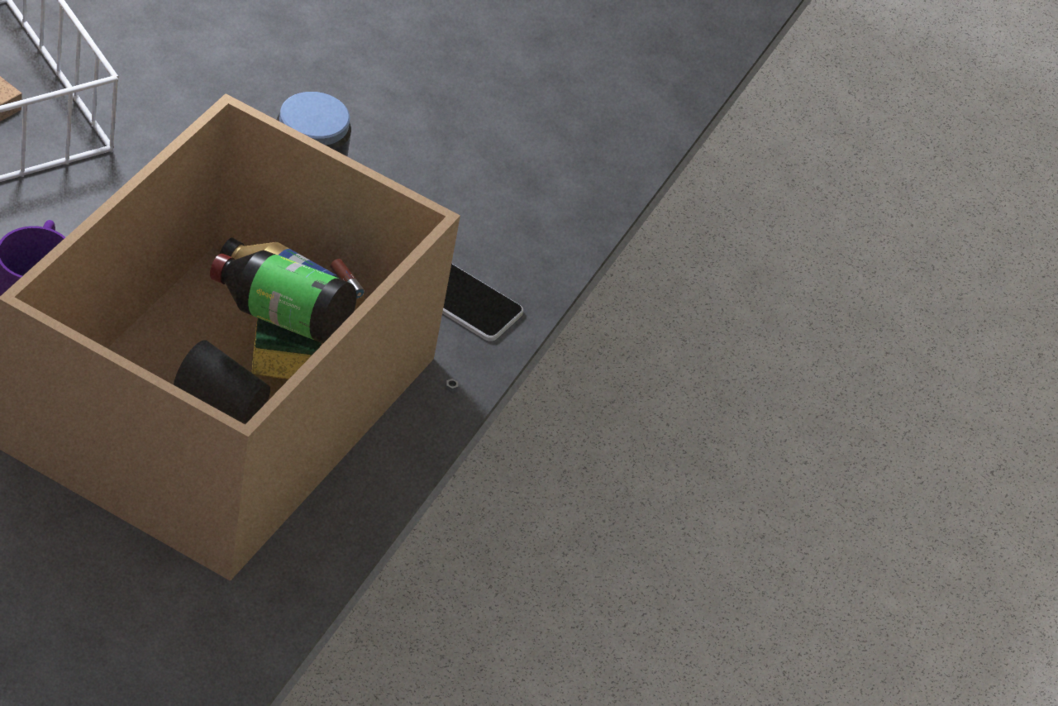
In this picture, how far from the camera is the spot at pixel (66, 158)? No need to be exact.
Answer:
~11ft.
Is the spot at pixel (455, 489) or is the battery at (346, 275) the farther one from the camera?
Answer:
The spot at pixel (455, 489).
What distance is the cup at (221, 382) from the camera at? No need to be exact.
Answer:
~10ft.
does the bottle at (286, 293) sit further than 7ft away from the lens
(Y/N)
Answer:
Y.
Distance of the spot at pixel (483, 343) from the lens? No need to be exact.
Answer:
~11ft.
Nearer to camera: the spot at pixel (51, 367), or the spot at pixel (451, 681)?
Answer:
The spot at pixel (51, 367).
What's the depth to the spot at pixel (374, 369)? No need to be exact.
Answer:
~10ft.
